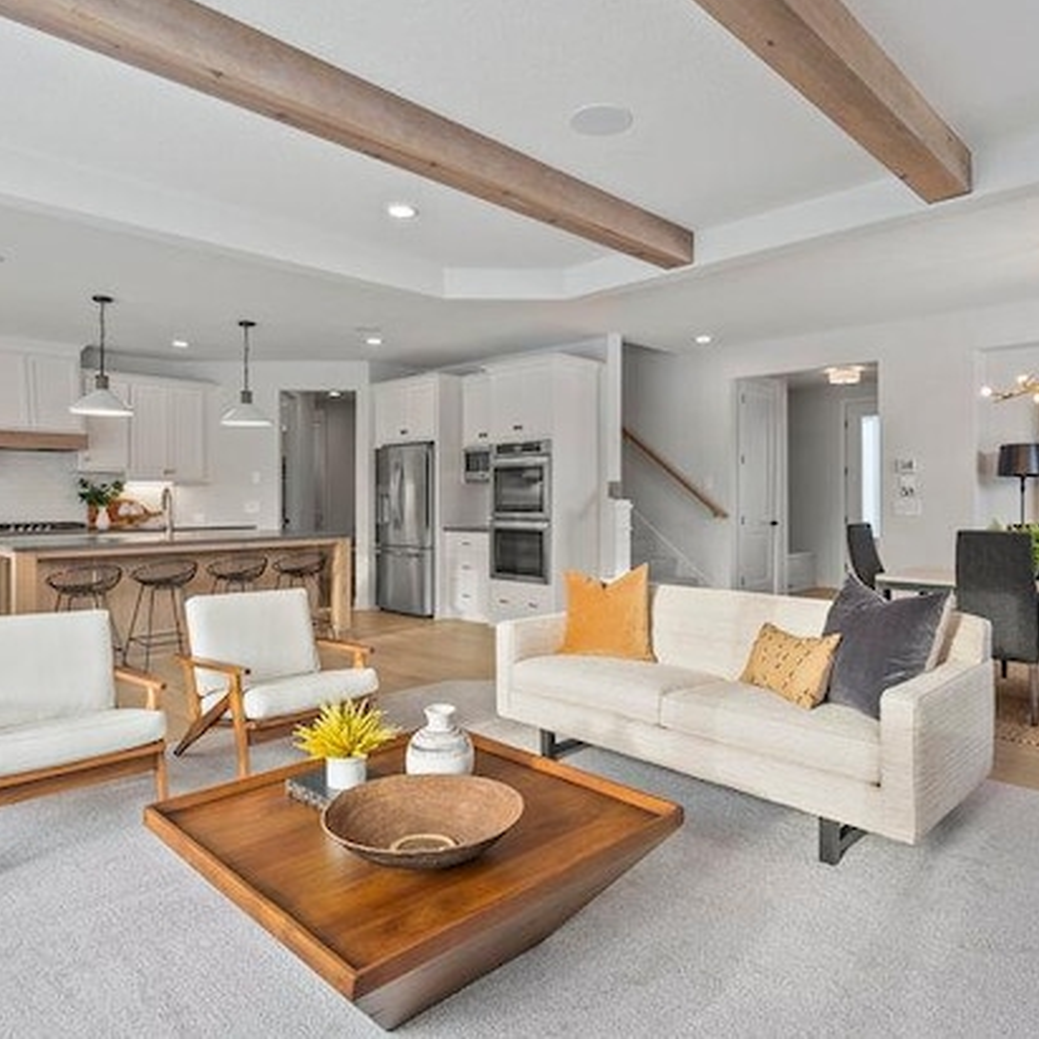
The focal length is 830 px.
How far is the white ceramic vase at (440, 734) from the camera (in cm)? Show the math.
Edges: (439, 702), (439, 774)
True span ≈ 20.1 cm
Span in pixels = 774 - 702 = 72 px
Distance = focal length * true span / span in pixels = 830 * 20.1 / 72 = 231.7 cm
